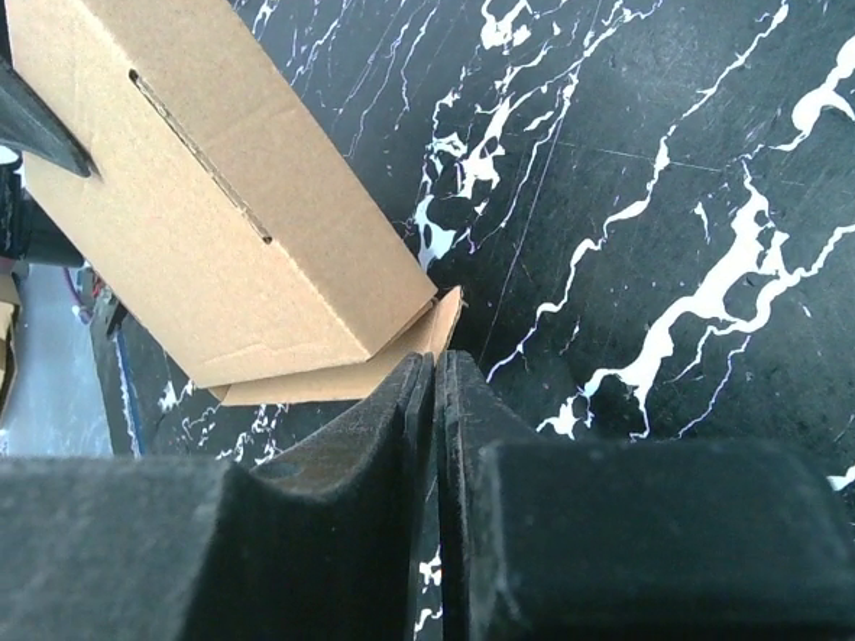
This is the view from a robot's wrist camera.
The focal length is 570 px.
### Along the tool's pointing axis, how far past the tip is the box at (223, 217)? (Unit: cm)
Approx. 3.6 centimetres.

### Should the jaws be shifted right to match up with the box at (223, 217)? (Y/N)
N.

